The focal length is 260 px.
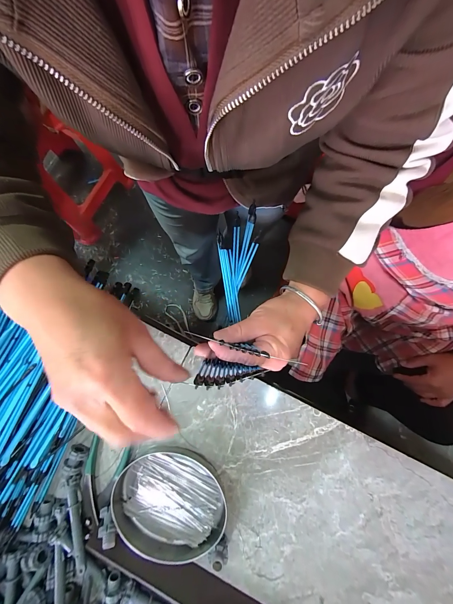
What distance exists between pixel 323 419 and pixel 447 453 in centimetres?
67.4

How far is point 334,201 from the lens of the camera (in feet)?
0.860

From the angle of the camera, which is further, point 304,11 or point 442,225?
point 442,225

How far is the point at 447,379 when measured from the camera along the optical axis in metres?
0.510

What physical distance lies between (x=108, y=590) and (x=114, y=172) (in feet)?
4.380

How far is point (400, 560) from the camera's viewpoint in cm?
31.4

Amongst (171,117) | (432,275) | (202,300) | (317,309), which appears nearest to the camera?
(171,117)

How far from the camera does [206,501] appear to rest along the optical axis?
322 mm

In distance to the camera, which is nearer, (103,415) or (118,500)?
(103,415)

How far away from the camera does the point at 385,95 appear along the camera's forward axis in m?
0.192

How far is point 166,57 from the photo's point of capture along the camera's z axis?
0.144 meters

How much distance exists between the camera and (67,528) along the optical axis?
0.304m

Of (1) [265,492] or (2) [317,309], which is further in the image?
(1) [265,492]

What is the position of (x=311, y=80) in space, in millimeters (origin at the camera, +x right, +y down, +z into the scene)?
(54, -140, 163)

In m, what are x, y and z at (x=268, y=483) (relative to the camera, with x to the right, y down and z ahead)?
(0.054, 0.233, 0.330)

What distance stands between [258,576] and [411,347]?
0.507m

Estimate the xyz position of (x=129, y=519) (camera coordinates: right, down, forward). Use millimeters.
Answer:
(-122, 273, 323)

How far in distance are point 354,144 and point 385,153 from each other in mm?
29

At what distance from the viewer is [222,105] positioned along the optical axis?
0.154 m

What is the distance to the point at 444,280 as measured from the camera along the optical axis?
0.376 metres

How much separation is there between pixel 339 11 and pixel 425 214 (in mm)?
310

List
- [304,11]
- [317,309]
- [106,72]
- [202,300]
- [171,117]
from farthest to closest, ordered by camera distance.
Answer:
[202,300]
[317,309]
[171,117]
[106,72]
[304,11]

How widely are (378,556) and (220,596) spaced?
197mm
